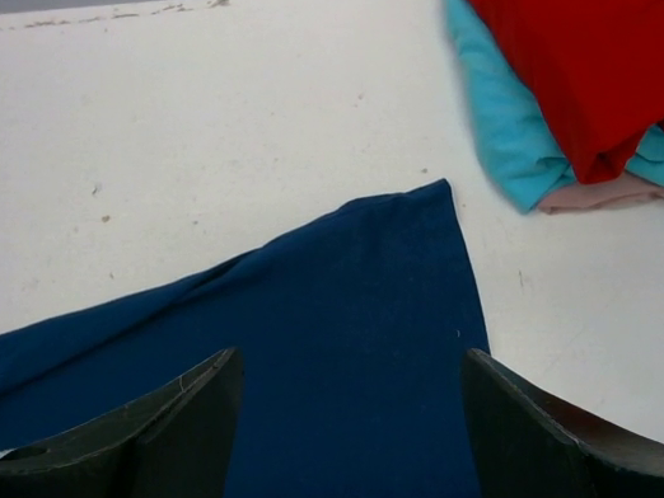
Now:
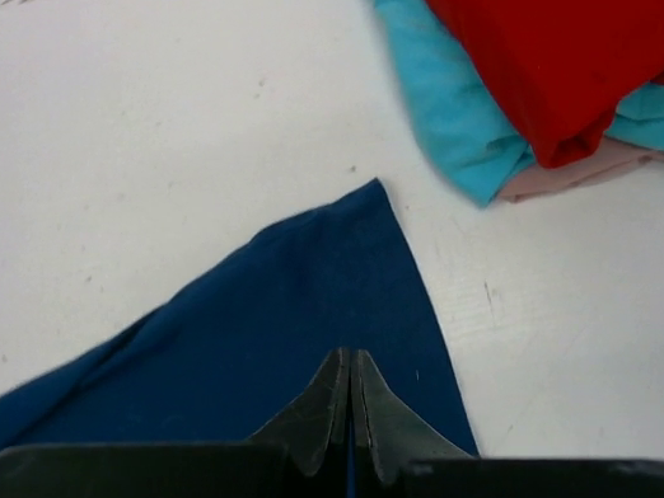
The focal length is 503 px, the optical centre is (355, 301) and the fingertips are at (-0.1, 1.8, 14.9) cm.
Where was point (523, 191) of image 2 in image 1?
[558, 204]
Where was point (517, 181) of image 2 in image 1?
[554, 195]
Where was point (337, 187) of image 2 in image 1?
[411, 182]
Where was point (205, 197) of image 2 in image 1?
[303, 173]
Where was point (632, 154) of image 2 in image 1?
[645, 188]
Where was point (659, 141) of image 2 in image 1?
out of view
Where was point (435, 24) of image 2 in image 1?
[507, 70]
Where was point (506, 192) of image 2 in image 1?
[545, 203]
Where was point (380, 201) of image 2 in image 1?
[445, 195]
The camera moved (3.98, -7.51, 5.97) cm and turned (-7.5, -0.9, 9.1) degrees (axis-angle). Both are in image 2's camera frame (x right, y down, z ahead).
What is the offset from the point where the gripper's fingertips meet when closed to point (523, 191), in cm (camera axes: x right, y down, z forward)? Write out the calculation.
In image 1: (558, 204)
Lens distortion: small
Without the rotation = (558, 204) rotated by (7.5, 0.9, -9.1) degrees = (551, 99)
Parallax in y = 99 − 191 = -92 px
Pixels from centre = 99 − 301 = -202 px
Depth = (focal length × move down − pixels from centre × move ahead) ÷ parallax = (503 × (-7.51) − (-202) × 5.97) ÷ (-92) = (-3777.53 − (-1205.94)) ÷ (-92) = -2571.59 ÷ (-92) = 28.0 cm
Right of the camera = (x − centre x) × depth ÷ focal length = (523 − 355) × 28.0 ÷ 503 = 9.4 cm
Down from the camera = (y − centre y) × depth ÷ focal length = (191 − 301) × 28.0 ÷ 503 = -6.1 cm
Offset = (right, down, depth) − fingertips = (9.4, -6.1, 28.0) − (-0.1, 1.8, 14.9) = (9.5, -7.9, 13.1) cm
Would the fingertips close on that exact spot? no
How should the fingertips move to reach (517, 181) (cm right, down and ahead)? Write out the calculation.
In image 1: (554, 195)
Lens distortion: small
Without the rotation = (554, 195) rotated by (7.5, 0.9, -9.1) degrees = (546, 90)
Parallax in y = 90 − 181 = -91 px
Pixels from centre = 90 − 301 = -211 px
Depth = (focal length × move down − pixels from centre × move ahead) ÷ parallax = (503 × (-7.51) − (-211) × 5.97) ÷ (-91) = (-3777.53 − (-1259.67)) ÷ (-91) = -2517.86 ÷ (-91) = 27.7 cm
Right of the camera = (x − centre x) × depth ÷ focal length = (517 − 355) × 27.7 ÷ 503 = 8.9 cm
Down from the camera = (y − centre y) × depth ÷ focal length = (181 − 301) × 27.7 ÷ 503 = -6.6 cm
Offset = (right, down, depth) − fingertips = (8.9, -6.6, 27.7) − (-0.1, 1.8, 14.9) = (9.0, -8.4, 12.8) cm
Would the fingertips close on that exact spot? no
